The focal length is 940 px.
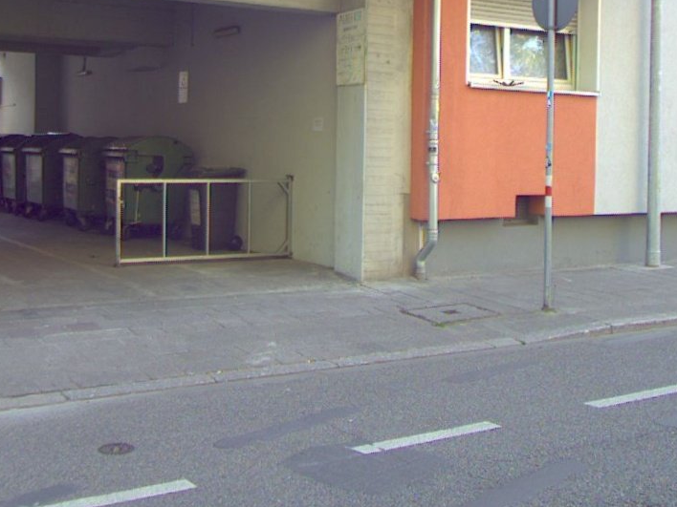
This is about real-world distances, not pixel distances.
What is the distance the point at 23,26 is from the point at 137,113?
111 inches

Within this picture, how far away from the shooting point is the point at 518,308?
8961mm

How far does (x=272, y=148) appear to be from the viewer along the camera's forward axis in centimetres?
1178

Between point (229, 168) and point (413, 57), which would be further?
point (229, 168)

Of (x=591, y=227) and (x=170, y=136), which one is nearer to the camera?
(x=591, y=227)

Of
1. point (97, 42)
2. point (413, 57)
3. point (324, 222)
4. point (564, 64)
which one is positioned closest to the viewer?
point (413, 57)

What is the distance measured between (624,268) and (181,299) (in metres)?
5.64

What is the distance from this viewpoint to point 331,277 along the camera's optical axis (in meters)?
10.0

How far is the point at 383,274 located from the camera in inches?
405

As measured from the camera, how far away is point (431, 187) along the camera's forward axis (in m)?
10.4

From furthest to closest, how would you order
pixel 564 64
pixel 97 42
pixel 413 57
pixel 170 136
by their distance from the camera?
1. pixel 97 42
2. pixel 170 136
3. pixel 564 64
4. pixel 413 57

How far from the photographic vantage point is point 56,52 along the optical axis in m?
18.4

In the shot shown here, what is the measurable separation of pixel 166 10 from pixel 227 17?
1.93 m

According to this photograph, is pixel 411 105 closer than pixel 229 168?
Yes

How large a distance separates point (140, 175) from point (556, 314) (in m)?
4.72

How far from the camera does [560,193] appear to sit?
11.7 metres

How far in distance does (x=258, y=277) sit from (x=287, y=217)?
2.06 meters

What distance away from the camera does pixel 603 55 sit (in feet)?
39.0

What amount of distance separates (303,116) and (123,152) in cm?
312

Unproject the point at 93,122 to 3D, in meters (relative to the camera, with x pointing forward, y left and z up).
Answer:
(16.87, 4.52, 2.31)

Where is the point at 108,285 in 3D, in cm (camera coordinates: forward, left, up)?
(887, 219, -29)

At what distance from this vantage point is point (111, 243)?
39.0 feet

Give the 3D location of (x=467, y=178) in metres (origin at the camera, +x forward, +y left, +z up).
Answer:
(10.75, -1.43, 0.83)
